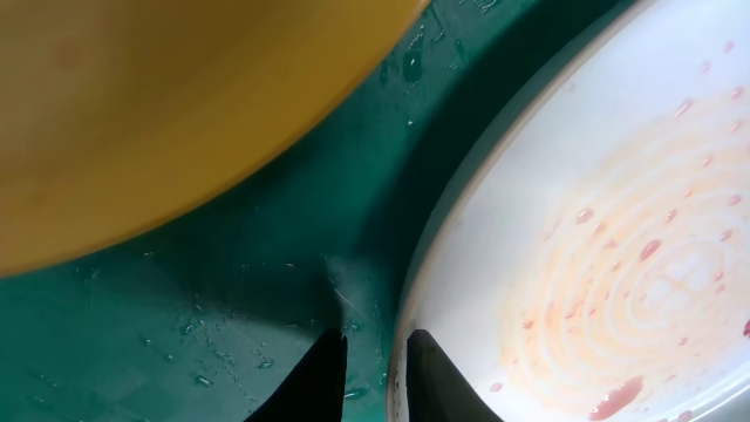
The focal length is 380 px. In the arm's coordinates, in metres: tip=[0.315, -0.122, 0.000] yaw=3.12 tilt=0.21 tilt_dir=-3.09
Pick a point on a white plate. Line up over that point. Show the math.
White plate: pixel (577, 298)
Spot straight below the gripper: (368, 329)
Offset right in the picture ~ 0.061 m
Offset up in the picture ~ 0.002 m
Picture right, in the arm's axes = (cos(yaw), sin(yaw)) = (cos(3.12), sin(3.12)) = (-1.000, 0.022)
Picture up, in the arm's axes = (-sin(yaw), cos(yaw)) = (-0.022, -1.000)
Move = offset right * picture right + offset up * picture up = 0.061 * (-1.000, 0.022) + 0.002 * (-0.022, -1.000) = (-0.061, -0.001) m
Target = tip + move = (0.315, -0.122) + (-0.061, -0.001) = (0.254, -0.123) m
Distance to move = sqrt((-0.061)**2 + (-0.001)**2) = 0.061 m
Already lined up (within 0.02 m)? 0.061 >= 0.02, so no
